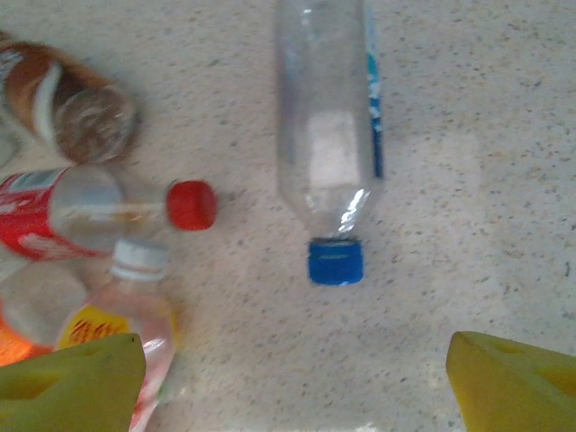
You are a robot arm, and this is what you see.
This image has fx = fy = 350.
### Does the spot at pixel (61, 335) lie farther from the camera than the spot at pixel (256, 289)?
No.

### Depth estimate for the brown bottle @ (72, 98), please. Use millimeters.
200 millimetres.

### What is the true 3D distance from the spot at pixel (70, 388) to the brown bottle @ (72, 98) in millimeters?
189 millimetres.

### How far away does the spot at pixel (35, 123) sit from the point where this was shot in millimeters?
205 millimetres.

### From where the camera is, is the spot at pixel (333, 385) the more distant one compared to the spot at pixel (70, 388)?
Yes.

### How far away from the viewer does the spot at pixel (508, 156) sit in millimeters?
201 millimetres.

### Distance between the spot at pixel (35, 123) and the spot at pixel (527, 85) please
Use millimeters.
287 millimetres.

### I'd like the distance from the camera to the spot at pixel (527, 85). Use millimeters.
200 millimetres.

